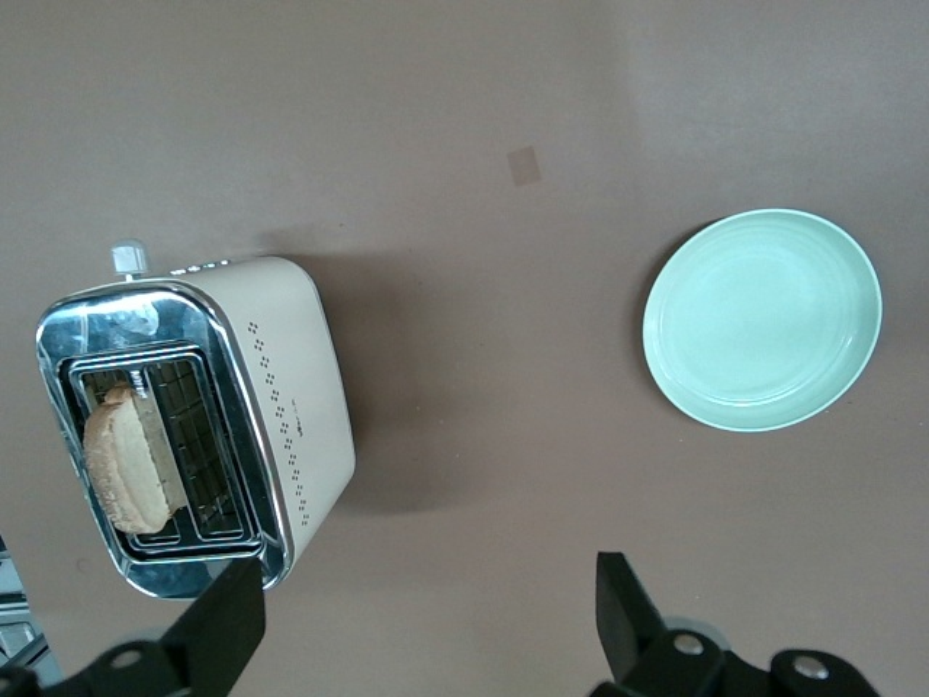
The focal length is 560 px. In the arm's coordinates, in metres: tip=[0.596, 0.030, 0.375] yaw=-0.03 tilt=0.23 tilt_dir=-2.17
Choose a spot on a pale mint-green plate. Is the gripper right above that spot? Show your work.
Pale mint-green plate: pixel (762, 311)
Going straight down, the gripper lands at: (508, 307)
Offset right in the image ~ 0.228 m
Offset up in the image ~ -0.003 m
Image right, in the arm's axes = (cos(yaw), sin(yaw)) = (cos(-0.03), sin(-0.03)) = (1.000, -0.030)
Image up, in the arm's axes = (-sin(yaw), cos(yaw)) = (0.030, 1.000)
Move = offset right * image right + offset up * image up = 0.228 * (1.000, -0.030) + (-0.003) * (0.030, 1.000) = (0.228, -0.010) m
Goal = tip + move = (0.596, 0.030) + (0.228, -0.010) = (0.824, 0.020) m
Length of the move = sqrt(0.228**2 + (-0.010)**2) = 0.228 m
Lined up (within 0.02 m)? 0.228 >= 0.02, so no
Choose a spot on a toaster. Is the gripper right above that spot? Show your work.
Toaster: pixel (221, 344)
Going straight down, the gripper lands at: (508, 307)
Offset right in the image ~ -0.180 m
Offset up in the image ~ 0.011 m (measured parallel to the ground, though from here the point appears below the landing spot)
Image right, in the arm's axes = (cos(yaw), sin(yaw)) = (cos(-0.03), sin(-0.03)) = (1.000, -0.030)
Image up, in the arm's axes = (-sin(yaw), cos(yaw)) = (0.030, 1.000)
Move = offset right * image right + offset up * image up = -0.180 * (1.000, -0.030) + 0.011 * (0.030, 1.000) = (-0.180, 0.016) m
Goal = tip + move = (0.596, 0.030) + (-0.180, 0.016) = (0.416, 0.046) m
Length of the move = sqrt((-0.180)**2 + 0.016**2) = 0.181 m
Lined up (within 0.02 m)? 0.181 >= 0.02, so no
